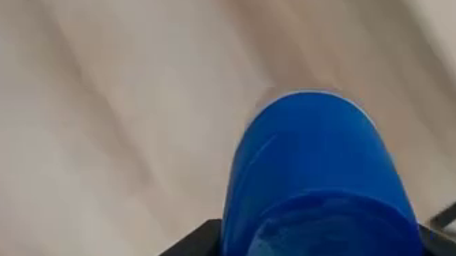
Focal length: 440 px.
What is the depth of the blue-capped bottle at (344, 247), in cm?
8.4
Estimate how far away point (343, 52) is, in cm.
34.0
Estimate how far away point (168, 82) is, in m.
0.327
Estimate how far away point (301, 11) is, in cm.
33.7
